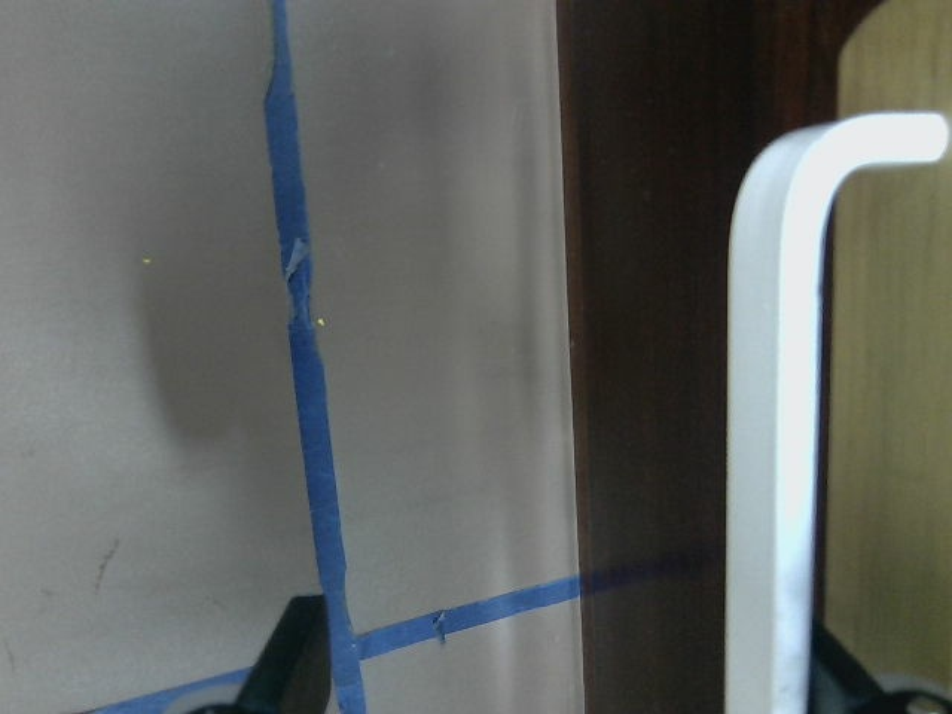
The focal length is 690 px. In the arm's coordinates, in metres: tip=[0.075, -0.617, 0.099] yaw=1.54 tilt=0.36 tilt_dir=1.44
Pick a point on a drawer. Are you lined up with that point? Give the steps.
Drawer: pixel (656, 298)
Where the gripper would land: (413, 477)
Offset right in the image ≈ 0.060 m
Offset up in the image ≈ 0.069 m
Image right, in the arm's axes = (cos(yaw), sin(yaw)) = (cos(1.54), sin(1.54)) = (0.031, 1.000)
Image up, in the arm's axes = (-sin(yaw), cos(yaw)) = (-1.000, 0.031)
Move = offset right · image right + offset up · image up = 0.060 · (0.031, 1.000) + 0.069 · (-1.000, 0.031) = (-0.067, 0.062) m
Goal = tip + move = (0.075, -0.617) + (-0.067, 0.062) = (0.008, -0.555) m
Distance to move = √((-0.067)² + 0.062²) = 0.091 m
Lined up (within 0.02 m)? 0.091 ≥ 0.02, so no
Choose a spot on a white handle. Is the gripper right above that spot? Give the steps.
White handle: pixel (774, 415)
Where the gripper would land: (413, 477)
Offset right in the image ≈ 0.033 m
Offset up in the image ≈ 0.050 m
Image right, in the arm's axes = (cos(yaw), sin(yaw)) = (cos(1.54), sin(1.54)) = (0.031, 1.000)
Image up, in the arm's axes = (-sin(yaw), cos(yaw)) = (-1.000, 0.031)
Move = offset right · image right + offset up · image up = 0.033 · (0.031, 1.000) + 0.050 · (-1.000, 0.031) = (-0.049, 0.035) m
Goal = tip + move = (0.075, -0.617) + (-0.049, 0.035) = (0.026, -0.582) m
Distance to move = √((-0.049)² + 0.035²) = 0.060 m
Lined up (within 0.02 m)? 0.060 ≥ 0.02, so no
